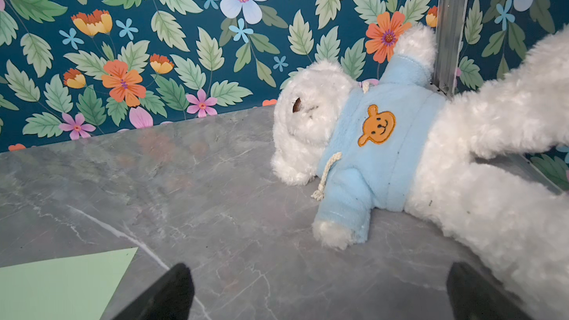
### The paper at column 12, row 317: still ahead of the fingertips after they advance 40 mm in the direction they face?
Yep.

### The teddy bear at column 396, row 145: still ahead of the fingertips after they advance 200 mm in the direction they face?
Nope.

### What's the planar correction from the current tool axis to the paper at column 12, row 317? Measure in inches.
Left: 10.4 in and down: 6.1 in.

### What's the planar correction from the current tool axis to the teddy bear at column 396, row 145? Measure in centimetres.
Right: 7.1 cm and down: 2.8 cm.

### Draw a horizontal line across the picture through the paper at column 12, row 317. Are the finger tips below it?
Nope.

